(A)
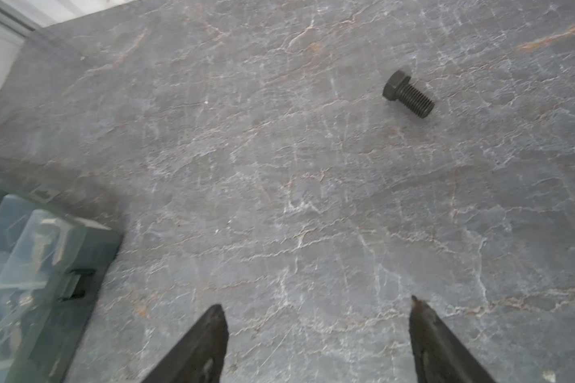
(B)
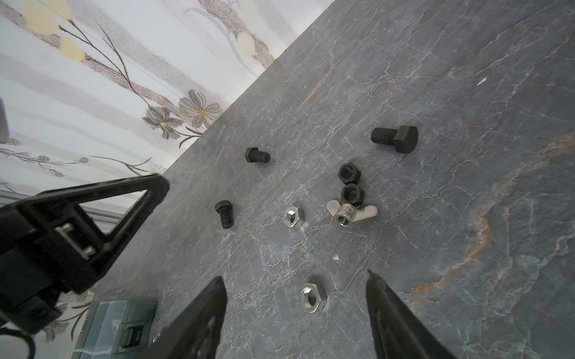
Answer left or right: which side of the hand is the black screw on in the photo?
right
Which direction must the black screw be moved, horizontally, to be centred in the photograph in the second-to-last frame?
left
